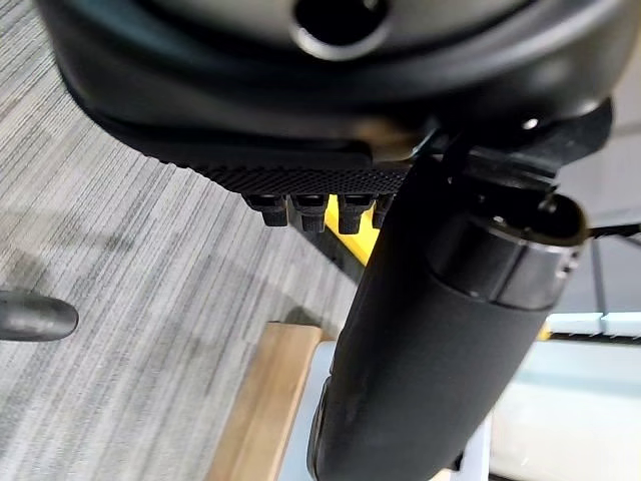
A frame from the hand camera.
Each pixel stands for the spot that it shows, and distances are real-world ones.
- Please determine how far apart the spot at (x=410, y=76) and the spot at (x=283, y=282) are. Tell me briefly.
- That's roughly 868 millimetres.
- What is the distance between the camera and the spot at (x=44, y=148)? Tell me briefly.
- Depth: 496 millimetres.
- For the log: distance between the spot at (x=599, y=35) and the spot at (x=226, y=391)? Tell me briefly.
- approx 822 millimetres
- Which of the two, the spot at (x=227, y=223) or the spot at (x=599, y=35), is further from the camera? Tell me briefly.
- The spot at (x=227, y=223) lies farther out.
